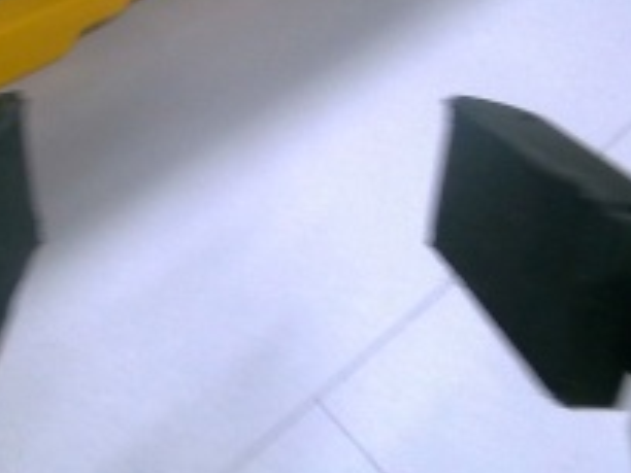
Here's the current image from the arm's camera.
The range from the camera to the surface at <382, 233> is 21.4 cm.
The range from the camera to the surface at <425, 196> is 22.5 cm.
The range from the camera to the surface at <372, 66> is 25.2 cm.
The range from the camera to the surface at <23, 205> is 10.1 cm.
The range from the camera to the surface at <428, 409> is 18.7 cm.
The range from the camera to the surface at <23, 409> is 16.3 cm.
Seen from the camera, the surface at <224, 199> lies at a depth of 20.9 cm.
